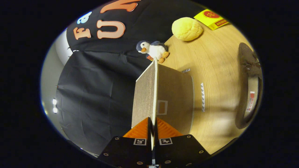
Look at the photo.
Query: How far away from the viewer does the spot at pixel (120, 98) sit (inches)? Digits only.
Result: 32.2
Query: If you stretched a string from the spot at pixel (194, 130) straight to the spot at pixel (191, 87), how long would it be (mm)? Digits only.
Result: 195
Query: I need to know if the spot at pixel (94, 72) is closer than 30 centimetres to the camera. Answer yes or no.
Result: no
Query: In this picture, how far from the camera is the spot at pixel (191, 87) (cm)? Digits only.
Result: 26.0
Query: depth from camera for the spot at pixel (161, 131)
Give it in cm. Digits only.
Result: 9.5
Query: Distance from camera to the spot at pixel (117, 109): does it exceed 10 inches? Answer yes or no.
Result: yes
